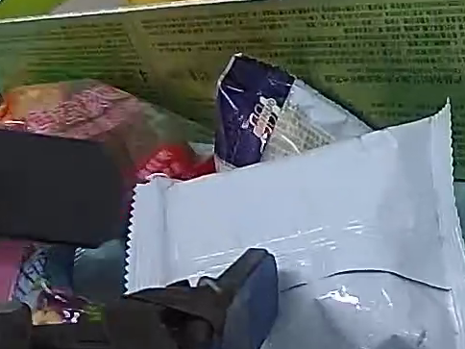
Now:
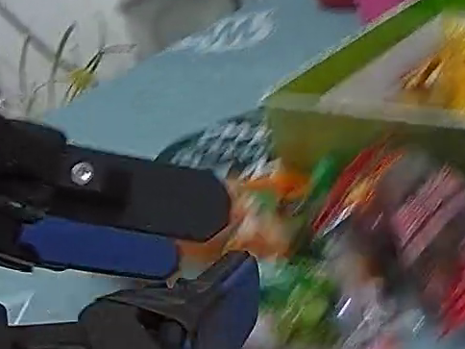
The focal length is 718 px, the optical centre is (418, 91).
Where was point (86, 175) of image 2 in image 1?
moved
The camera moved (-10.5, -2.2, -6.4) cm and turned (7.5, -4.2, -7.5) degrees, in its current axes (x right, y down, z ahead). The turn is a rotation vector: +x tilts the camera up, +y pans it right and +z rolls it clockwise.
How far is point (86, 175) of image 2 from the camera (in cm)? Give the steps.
Same point in image 1: it moved, so can't triangulate
Depth ≈ 14.5 cm
